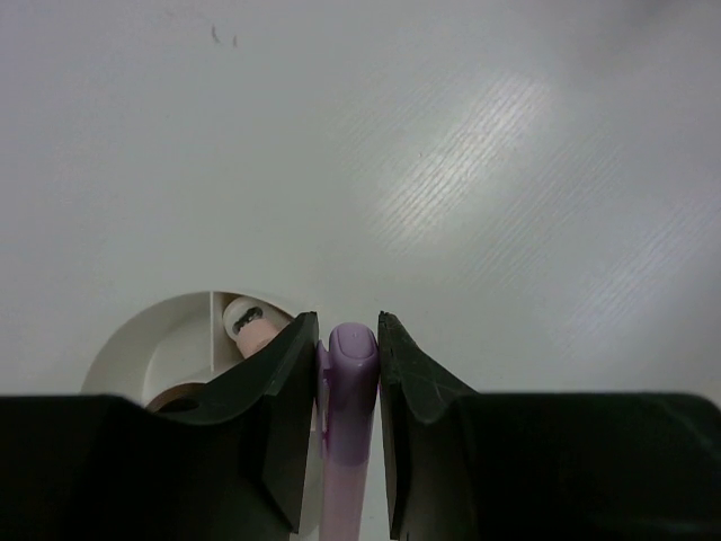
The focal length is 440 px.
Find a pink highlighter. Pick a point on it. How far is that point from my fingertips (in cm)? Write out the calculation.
Where the fingertips would meet: pixel (344, 326), depth ≈ 14.9 cm
Pink highlighter: pixel (349, 369), depth ≈ 12.2 cm
Forward = object depth - fingertip depth = 12.2 - 14.9 = -2.7 cm
Right of the fingertips ≈ 0.3 cm
Down from the fingertips ≈ 0.8 cm
Total distance = √(forward² + right² + down²) = √((-2.7)² + 0.3² + 0.8²) = 2.8 cm
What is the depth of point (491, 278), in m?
0.326
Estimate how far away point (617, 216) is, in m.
0.328
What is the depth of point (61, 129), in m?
0.333
